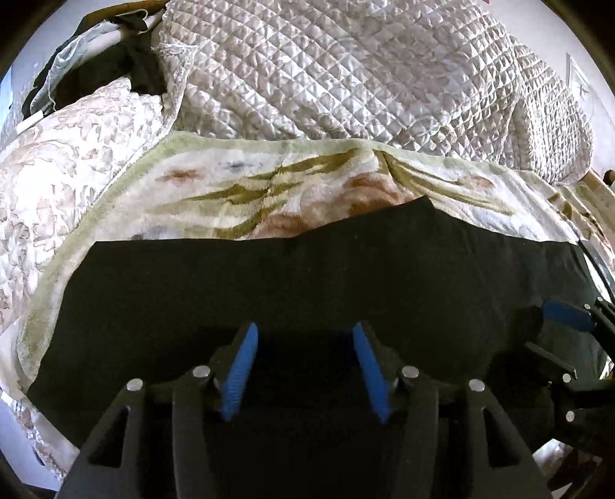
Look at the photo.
[request] the surface at (215, 225) vs the surface at (295, 254), which is further away
[reply] the surface at (215, 225)
[request] The surface at (248, 332) — depth in inches?
[reply] approximately 4.1 inches
[request] What's the range from the camera to the surface at (308, 99) in inches?
[reply] approximately 14.5 inches
[request] Answer this for the image: the surface at (148, 100) closer to the camera than the surface at (335, 275)? True or false?
[reply] false
[request] How far is the surface at (114, 265) from me, looking through this camera in inches?
[reply] approximately 5.7 inches
